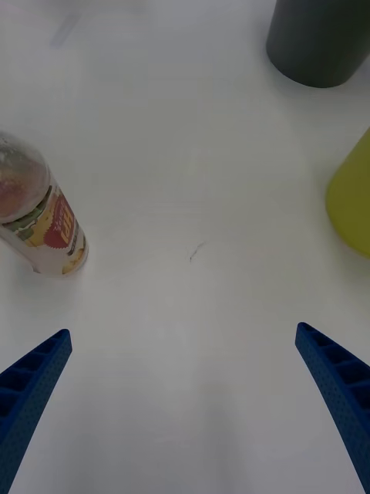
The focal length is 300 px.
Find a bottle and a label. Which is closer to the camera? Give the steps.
Bottle: at (34, 214), depth ~ 21.2 cm
Label: at (50, 237), depth ~ 24.9 cm
Comparison: 21.2 < 24.9
Answer: bottle
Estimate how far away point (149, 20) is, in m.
0.488
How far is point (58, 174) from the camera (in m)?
0.370
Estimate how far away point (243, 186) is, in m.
0.393
